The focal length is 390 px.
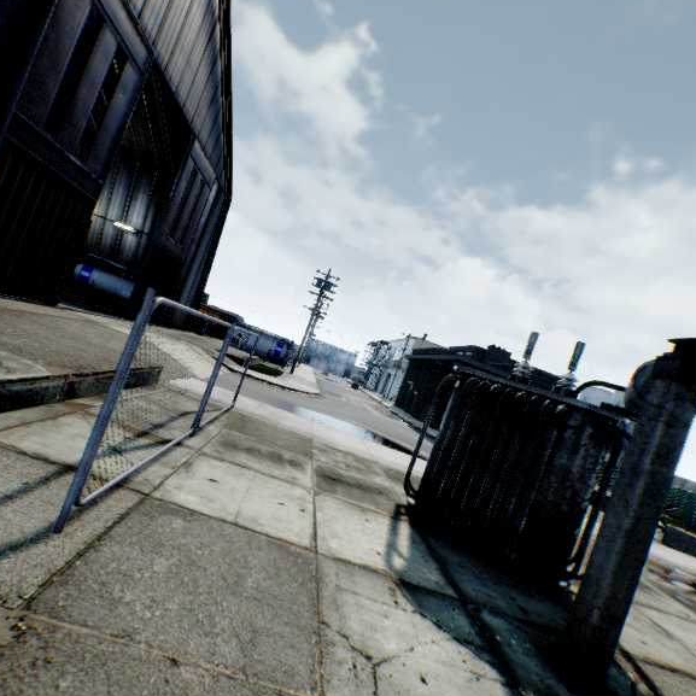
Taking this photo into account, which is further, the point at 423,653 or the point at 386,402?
the point at 386,402

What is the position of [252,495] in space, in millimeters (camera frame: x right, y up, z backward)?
(-1367, -2105, -5423)

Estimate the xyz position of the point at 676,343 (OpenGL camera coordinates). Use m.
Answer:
(3.45, 0.04, -4.19)

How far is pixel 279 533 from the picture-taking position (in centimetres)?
461

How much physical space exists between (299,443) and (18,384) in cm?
586

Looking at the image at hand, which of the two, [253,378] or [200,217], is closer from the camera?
[253,378]

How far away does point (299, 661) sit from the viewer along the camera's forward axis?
111 inches

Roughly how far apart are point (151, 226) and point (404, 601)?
3134 cm

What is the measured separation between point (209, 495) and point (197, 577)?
5.58 ft

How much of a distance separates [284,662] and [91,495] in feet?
7.58

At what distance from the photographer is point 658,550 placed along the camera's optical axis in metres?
13.5

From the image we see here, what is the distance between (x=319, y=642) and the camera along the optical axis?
308cm

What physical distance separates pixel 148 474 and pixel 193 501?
0.76 metres

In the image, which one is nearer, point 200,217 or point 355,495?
point 355,495

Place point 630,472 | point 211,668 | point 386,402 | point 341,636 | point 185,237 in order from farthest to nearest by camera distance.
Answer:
1. point 386,402
2. point 185,237
3. point 630,472
4. point 341,636
5. point 211,668

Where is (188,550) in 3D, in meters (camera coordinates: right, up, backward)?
(-1.53, -1.94, -3.61)

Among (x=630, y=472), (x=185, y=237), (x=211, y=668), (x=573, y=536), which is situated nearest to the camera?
(x=211, y=668)

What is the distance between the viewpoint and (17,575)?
2.59 metres

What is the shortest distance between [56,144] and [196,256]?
586 inches

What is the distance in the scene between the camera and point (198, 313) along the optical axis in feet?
15.4

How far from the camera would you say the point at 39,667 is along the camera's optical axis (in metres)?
2.06

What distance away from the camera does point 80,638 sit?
2321 mm

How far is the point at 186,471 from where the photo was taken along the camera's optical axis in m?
5.38
